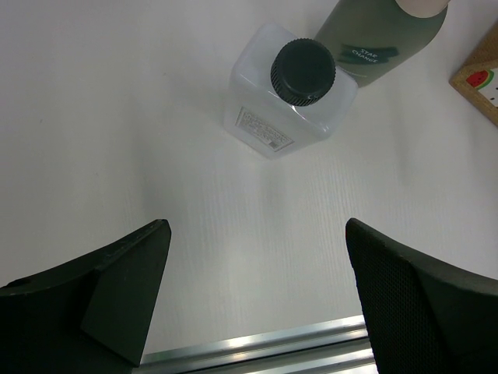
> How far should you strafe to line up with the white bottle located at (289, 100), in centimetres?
right by 2.0 cm
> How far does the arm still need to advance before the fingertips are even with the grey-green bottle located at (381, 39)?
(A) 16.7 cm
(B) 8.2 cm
A
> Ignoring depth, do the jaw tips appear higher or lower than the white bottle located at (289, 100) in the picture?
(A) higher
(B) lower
B
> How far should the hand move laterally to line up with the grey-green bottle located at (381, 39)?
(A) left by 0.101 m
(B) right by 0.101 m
B
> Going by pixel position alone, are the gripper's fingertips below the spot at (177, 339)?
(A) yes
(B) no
B
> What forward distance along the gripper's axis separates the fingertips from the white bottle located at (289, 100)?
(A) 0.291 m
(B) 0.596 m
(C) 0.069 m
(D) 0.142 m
C
